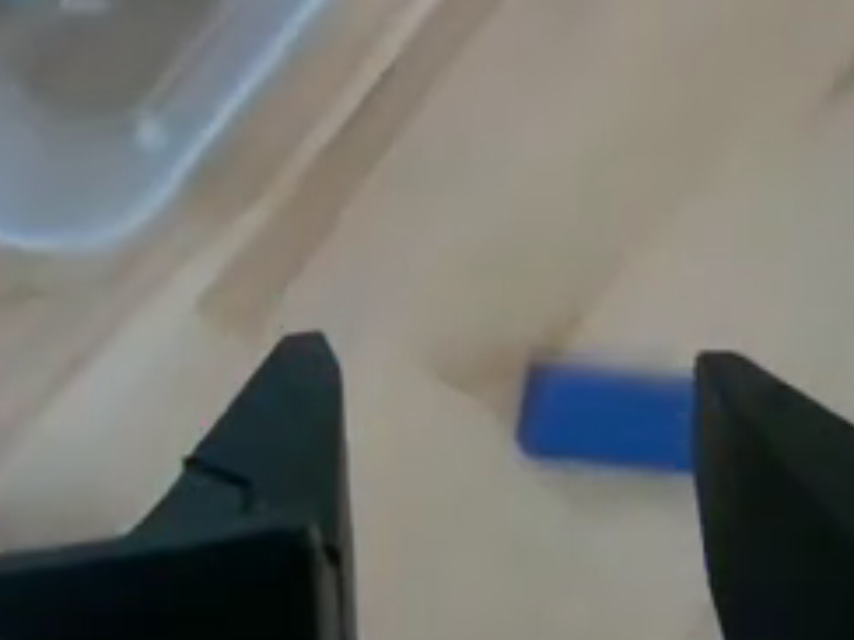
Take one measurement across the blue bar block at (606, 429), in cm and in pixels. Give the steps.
Real size ~ 2.5 cm
Opposite edges: (603, 462), (613, 371)
Apparent size = sqrt((613 - 603)**2 + (462 - 371)**2) = 92 px
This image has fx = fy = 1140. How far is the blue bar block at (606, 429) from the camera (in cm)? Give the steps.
Depth = focal length * real size / apparent size = 1140 * 2.5 / 92 = 31.0 cm
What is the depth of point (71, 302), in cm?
27.9
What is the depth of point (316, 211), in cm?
29.2
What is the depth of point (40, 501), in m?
0.286
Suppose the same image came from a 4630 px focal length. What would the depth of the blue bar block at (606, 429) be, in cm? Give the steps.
Depth = focal length * real size / apparent size = 4630 * 2.5 / 92 = 125.8 cm
